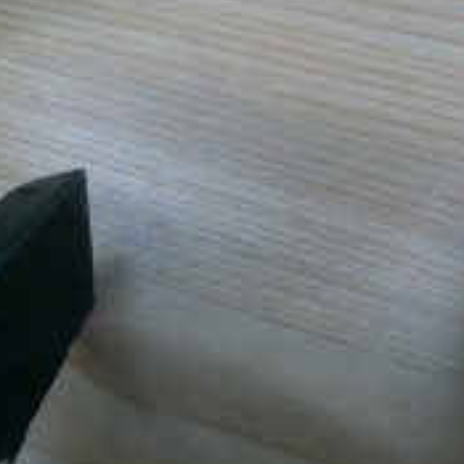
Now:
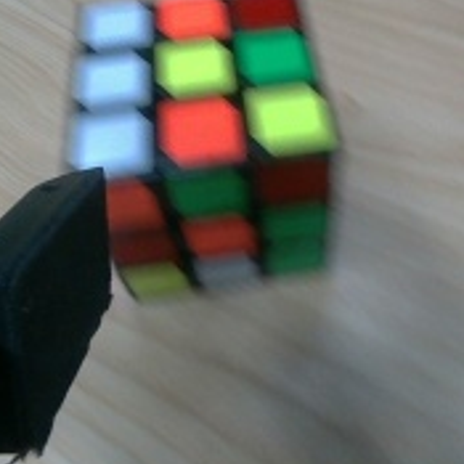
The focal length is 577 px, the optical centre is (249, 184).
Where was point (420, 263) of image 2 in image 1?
[72, 31]
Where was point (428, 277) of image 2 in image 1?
[80, 43]
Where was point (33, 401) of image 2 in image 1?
on the gripper
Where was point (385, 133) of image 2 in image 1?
out of view
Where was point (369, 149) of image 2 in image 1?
out of view
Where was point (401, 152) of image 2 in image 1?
out of view
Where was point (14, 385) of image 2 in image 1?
on the gripper
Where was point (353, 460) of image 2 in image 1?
out of view
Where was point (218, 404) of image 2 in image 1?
out of view
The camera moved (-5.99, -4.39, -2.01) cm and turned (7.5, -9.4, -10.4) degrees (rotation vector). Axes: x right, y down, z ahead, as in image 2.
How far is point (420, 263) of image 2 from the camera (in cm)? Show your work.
Match in image 1: (72, 31)
Lens distortion: small
With the camera's turn undone = (72, 31) rotated by (-7.5, 9.4, 10.4) degrees = (196, 94)
Disparity in x = 196 − 420 = -224 px
Pixels from centre = 196 − 249 = -53 px
Depth = (focal length × move right − pixels from centre × move ahead) ÷ disparity = (577 × (-5.99) − (-53) × (-2.01)) ÷ (-224) = (-3456.23 − 106.53) ÷ (-224) = -3562.76 ÷ (-224) = 15.9 cm
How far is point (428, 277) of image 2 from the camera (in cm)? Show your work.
Match in image 1: (80, 43)
Lens distortion: small
With the camera's turn undone = (80, 43) rotated by (-7.5, 9.4, 10.4) degrees = (201, 106)
Disparity in x = 201 − 428 = -227 px
Pixels from centre = 201 − 249 = -48 px
Depth = (focal length × move right − pixels from centre × move ahead) ÷ disparity = (577 × (-5.99) − (-48) × (-2.01)) ÷ (-227) = (-3456.23 − 96.48) ÷ (-227) = -3552.71 ÷ (-227) = 15.7 cm
